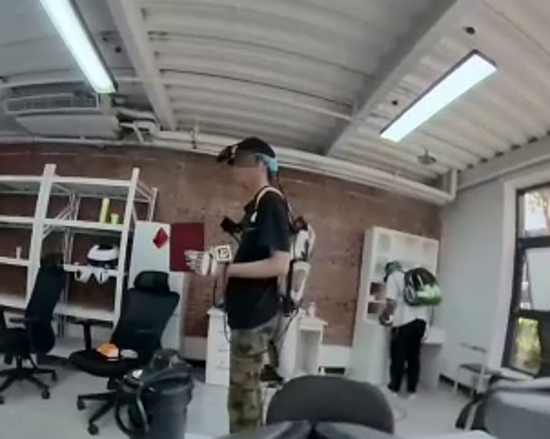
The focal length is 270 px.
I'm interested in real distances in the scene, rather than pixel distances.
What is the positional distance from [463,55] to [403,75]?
1.551ft

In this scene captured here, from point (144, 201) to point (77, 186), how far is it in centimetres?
72.7

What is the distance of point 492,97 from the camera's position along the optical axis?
192.9 cm

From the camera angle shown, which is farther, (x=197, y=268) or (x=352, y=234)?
(x=352, y=234)

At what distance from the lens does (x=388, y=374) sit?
2441 mm

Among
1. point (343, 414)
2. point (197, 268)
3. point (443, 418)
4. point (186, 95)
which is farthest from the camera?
point (186, 95)

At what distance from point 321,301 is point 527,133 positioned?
293.6 centimetres

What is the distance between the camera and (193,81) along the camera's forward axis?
8.397ft

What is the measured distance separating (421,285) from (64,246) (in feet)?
12.467

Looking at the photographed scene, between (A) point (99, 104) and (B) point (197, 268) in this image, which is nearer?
(B) point (197, 268)

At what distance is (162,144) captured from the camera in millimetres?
3038

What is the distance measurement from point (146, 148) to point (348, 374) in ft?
12.041

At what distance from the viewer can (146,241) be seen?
8.060 feet

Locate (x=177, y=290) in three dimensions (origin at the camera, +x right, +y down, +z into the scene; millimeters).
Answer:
(-899, 618, 2397)

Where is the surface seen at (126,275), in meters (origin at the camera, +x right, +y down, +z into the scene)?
(-1.426, 0.484, 2.455)

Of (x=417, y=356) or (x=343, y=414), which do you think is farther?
(x=417, y=356)

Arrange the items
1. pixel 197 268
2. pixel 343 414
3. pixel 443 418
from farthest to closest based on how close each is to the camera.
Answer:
1. pixel 443 418
2. pixel 197 268
3. pixel 343 414

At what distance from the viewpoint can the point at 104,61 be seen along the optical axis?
72.39 inches

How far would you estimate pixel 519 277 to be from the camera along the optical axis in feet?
7.794

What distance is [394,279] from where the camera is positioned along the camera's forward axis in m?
2.483

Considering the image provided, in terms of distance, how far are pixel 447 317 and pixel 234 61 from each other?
12.000 ft

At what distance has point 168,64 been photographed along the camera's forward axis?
2.355 metres

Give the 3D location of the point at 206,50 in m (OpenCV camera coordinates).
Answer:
(-0.564, -1.394, 2.169)
